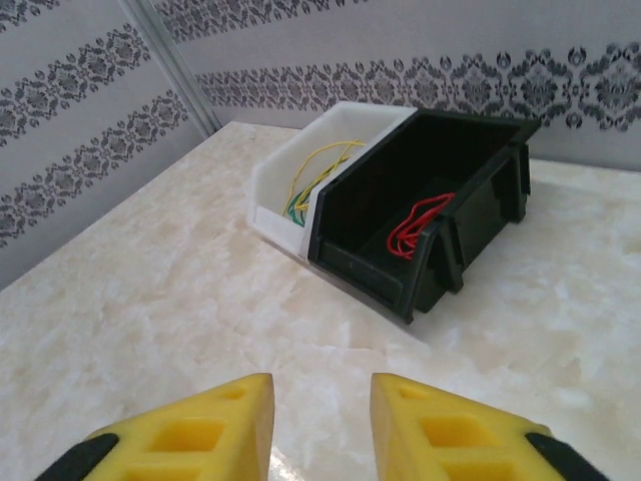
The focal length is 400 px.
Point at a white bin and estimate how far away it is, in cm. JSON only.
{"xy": [351, 120], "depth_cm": 46.2}
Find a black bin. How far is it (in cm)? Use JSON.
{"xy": [439, 152], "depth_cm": 39.2}
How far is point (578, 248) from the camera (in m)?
0.299
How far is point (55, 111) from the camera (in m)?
0.699
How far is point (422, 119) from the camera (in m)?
0.378
